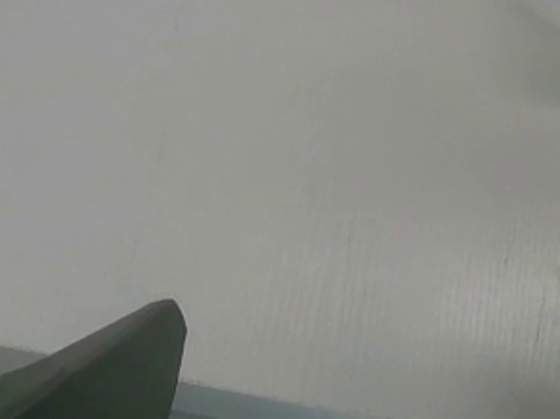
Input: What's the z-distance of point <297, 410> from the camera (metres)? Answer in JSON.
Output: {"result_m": 0.386}
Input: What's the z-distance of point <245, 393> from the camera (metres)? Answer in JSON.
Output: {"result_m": 0.400}
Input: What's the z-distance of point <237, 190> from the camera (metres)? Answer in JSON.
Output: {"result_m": 0.419}
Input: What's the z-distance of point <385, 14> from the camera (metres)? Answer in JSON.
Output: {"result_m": 0.401}
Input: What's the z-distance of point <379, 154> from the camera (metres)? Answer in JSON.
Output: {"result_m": 0.390}
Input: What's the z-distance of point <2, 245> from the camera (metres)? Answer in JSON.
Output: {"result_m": 0.477}
